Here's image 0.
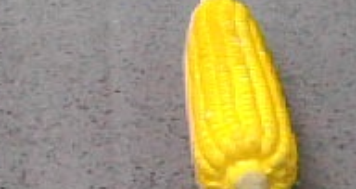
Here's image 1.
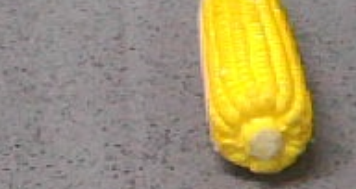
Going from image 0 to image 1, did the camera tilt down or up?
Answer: down
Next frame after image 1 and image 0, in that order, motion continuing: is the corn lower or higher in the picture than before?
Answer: lower
